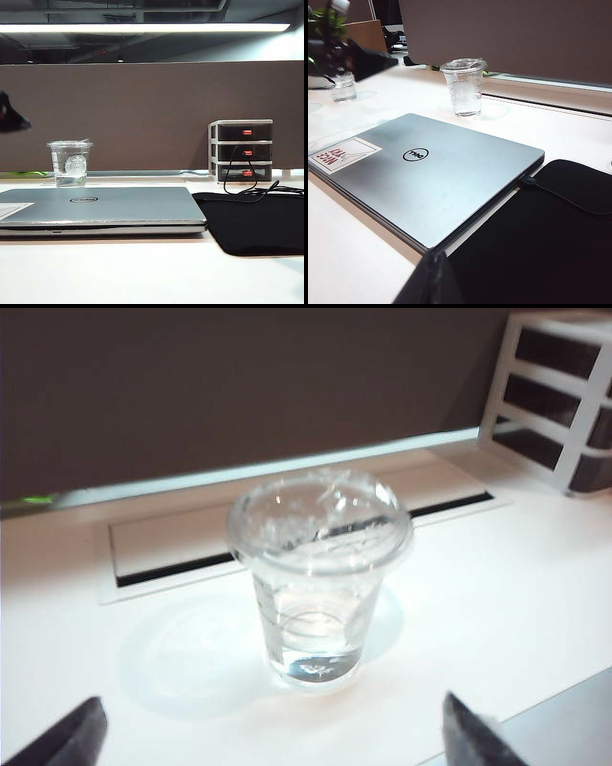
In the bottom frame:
### Gripper pointing at the coffee cup @ <318, 576> with under 16mm of offset from its axis?
Nope.

### Along the direction of approach, how far does the coffee cup @ <318, 576> lie ahead of the tips (mm)?
97mm.

